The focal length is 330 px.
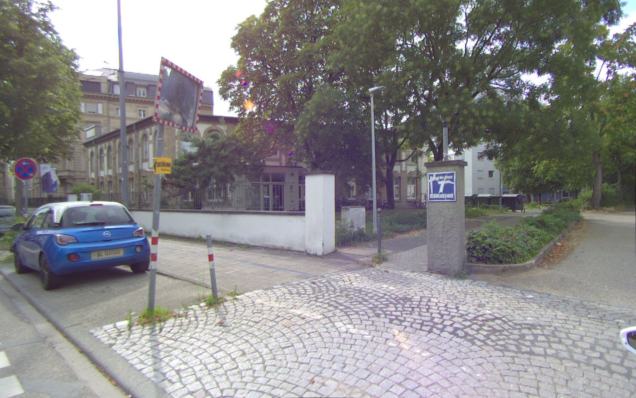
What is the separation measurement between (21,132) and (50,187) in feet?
89.3

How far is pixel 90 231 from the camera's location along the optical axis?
19.2ft

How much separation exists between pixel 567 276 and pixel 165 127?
268 inches

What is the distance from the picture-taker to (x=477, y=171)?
57937 mm

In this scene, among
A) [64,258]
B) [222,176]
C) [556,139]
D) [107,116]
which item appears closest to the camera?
[64,258]

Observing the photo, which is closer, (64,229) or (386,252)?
(64,229)

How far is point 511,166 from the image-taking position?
41.6m

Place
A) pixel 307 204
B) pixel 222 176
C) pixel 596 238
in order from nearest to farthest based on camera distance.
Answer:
pixel 307 204 < pixel 596 238 < pixel 222 176

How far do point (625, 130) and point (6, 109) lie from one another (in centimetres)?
3905

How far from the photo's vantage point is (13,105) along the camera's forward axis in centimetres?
1032

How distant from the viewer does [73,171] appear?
149 ft

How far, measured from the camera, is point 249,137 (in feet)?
76.3

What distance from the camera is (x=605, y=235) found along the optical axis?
429 inches

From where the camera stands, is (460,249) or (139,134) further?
(139,134)

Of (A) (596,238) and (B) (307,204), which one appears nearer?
(B) (307,204)

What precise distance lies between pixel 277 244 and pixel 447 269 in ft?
14.7

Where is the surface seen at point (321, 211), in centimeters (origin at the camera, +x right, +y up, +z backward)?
(2, -22, -766)

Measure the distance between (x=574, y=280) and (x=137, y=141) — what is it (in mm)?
31795

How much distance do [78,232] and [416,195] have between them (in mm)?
32402

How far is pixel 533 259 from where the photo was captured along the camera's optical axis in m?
6.52

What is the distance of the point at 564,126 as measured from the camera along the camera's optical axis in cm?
1228

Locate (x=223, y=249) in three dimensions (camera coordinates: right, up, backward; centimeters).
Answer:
(-290, -138, -971)

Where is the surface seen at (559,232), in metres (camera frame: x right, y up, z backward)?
(7.93, -0.99, -10.81)
